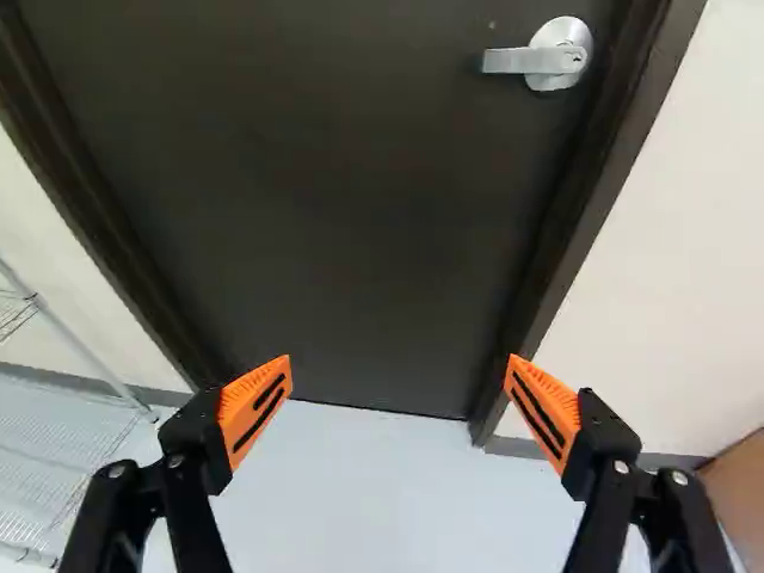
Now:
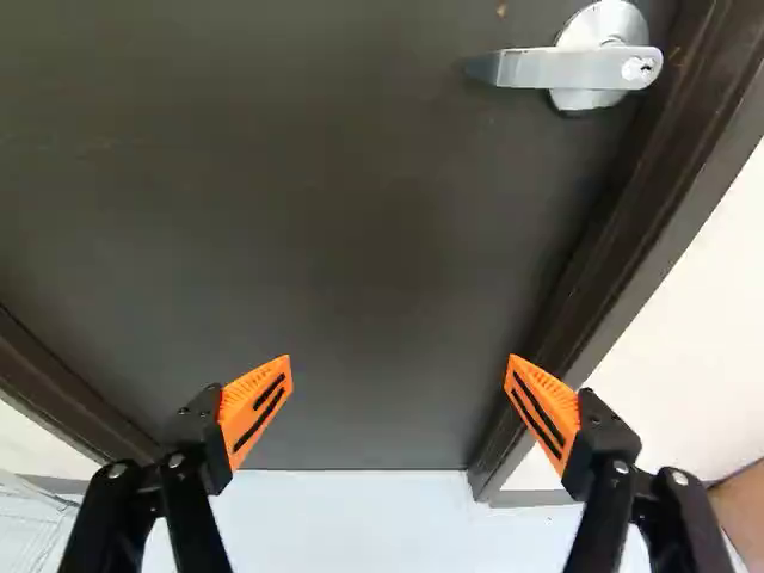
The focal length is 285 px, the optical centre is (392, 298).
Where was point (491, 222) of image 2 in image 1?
[486, 175]
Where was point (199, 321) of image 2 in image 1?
[267, 248]
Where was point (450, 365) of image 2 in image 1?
[454, 302]
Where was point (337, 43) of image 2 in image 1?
[385, 45]
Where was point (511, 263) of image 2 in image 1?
[502, 210]
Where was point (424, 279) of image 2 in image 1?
[435, 221]
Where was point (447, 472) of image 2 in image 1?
[449, 420]
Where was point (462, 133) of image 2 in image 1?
[465, 106]
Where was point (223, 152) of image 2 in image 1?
[305, 116]
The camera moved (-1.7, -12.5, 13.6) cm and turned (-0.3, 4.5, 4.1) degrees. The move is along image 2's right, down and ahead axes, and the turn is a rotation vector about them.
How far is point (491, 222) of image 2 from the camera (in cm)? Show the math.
Match in image 1: (486, 175)
Lens distortion: small
Without the rotation = (486, 175) rotated by (0.3, -4.5, -4.1) degrees = (453, 170)
Parallax in y = 170 - 222 = -52 px
Pixels from centre = 170 - 298 = -128 px
Depth = (focal length · move down - pixels from centre · move ahead) / parallax = (285 · (-12.5) - (-128) · 13.6) / (-52) = (-3562.5 - (-1740.8)) / (-52) = -1821.7 / (-52) = 35.0 cm
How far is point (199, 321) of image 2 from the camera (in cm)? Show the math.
Match in image 1: (267, 248)
Lens distortion: small
Without the rotation = (267, 248) rotated by (0.3, -4.5, -4.1) degrees = (236, 255)
Parallax in y = 255 - 321 = -66 px
Pixels from centre = 255 - 298 = -43 px
Depth = (focal length · move down - pixels from centre · move ahead) / parallax = (285 · (-12.5) - (-43) · 13.6) / (-66) = (-3562.5 - (-584.8)) / (-66) = -2977.7 / (-66) = 45.1 cm
